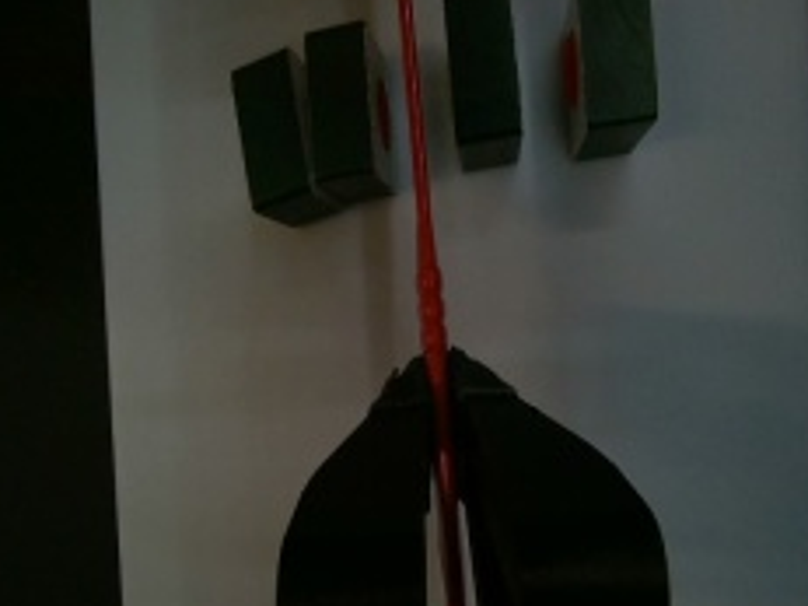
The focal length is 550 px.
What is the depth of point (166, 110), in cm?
21.5
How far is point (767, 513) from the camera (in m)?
0.178
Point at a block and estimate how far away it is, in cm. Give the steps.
Pixel: (477, 19)
Edge pixels: (453, 78), (516, 72)
Size in pixels = √((516 − 453)² + (78 − 72)²) = 63 px
True size ≈ 1.9 cm
Distance from the camera = focal length × true size / size in pixels = 550 × 1.9 / 63 = 16.6 cm
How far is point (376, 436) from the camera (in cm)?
9.8
